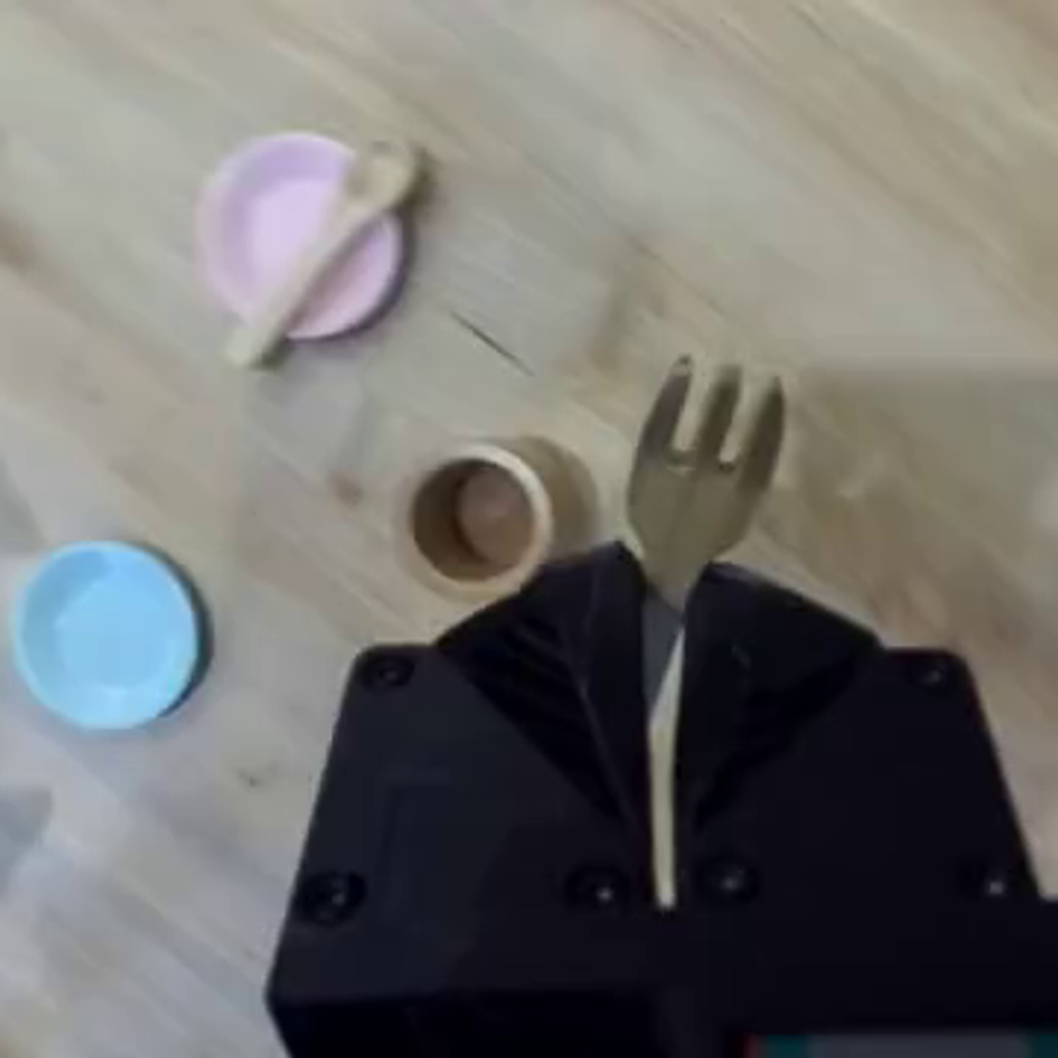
<question>Would a ruler show the light-blue plate as wider than 6 cm?
[A] Yes [B] No</question>
<answer>[A]</answer>
<question>Tell me the distance from the viewpoint to the pale wooden utensil located at (386, 166).
[A] 41.0 cm [B] 13.2 cm [C] 19.2 cm [D] 28.1 cm</question>
<answer>[A]</answer>
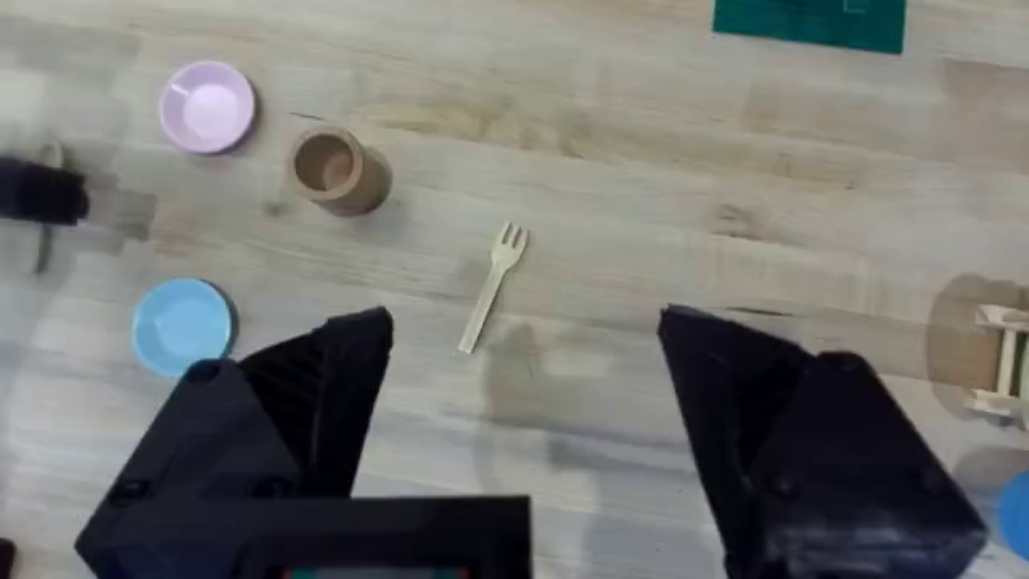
<question>Would a ruler show the tan container as wider than 20 cm?
[A] Yes [B] No</question>
<answer>[B]</answer>
<question>Tell me the distance from the viewpoint to the tan container.
[A] 47.1 cm [B] 22.3 cm</question>
<answer>[A]</answer>
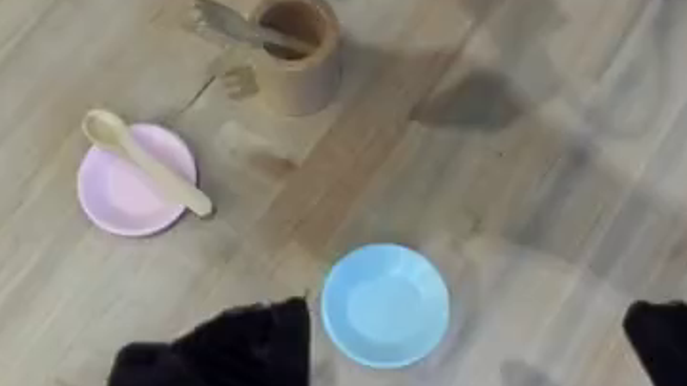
<question>Tell me the distance from the viewpoint to the pale wooden utensil located at (107, 130).
[A] 26.9 cm [B] 46.7 cm [C] 141.3 cm [D] 81.3 cm</question>
<answer>[B]</answer>
